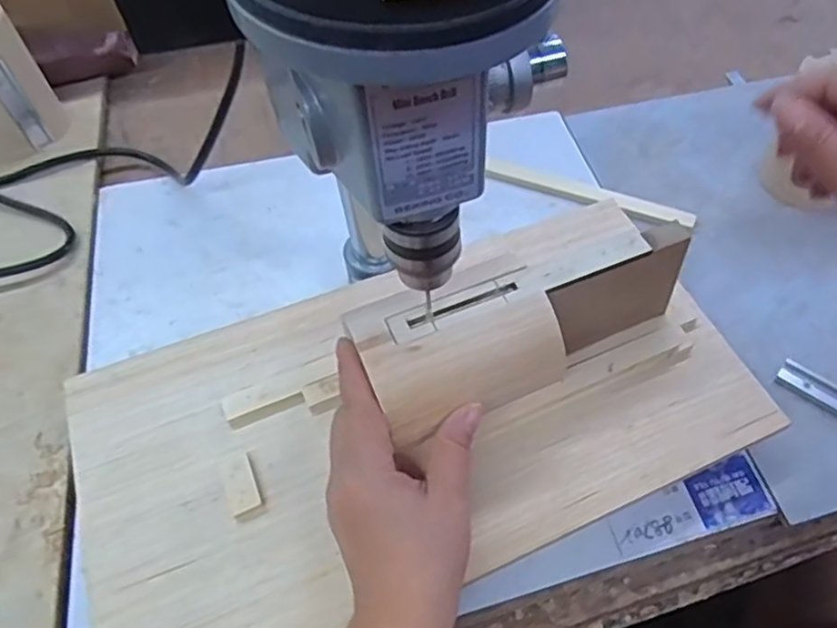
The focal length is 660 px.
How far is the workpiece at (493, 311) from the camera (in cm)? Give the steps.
Edge pixels: (372, 388), (688, 231)
True size: about 19.1 cm
Apparent size = sqrt((688 - 372)^2 + (388 - 231)^2) = 353 px
Depth = focal length * true size / apparent size = 660 * 19.1 / 353 = 35.7 cm
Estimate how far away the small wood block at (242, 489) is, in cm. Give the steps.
Edge pixels: (230, 456), (248, 513)
True size: about 3.3 cm
Apparent size = sqrt((248 - 230)^2 + (513 - 456)^2) = 60 px
Depth = focal length * true size / apparent size = 660 * 3.3 / 60 = 36.3 cm
